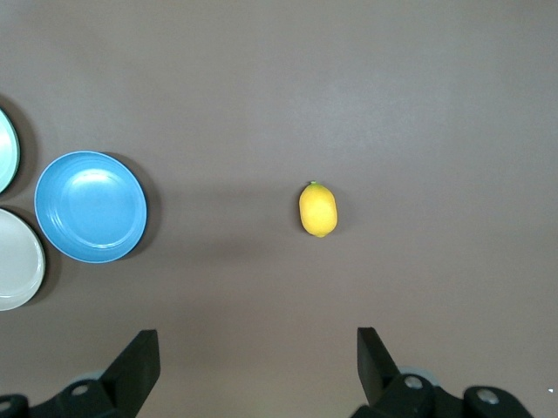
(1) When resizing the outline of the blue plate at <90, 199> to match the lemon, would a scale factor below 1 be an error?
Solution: no
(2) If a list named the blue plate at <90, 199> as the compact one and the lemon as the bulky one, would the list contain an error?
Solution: yes
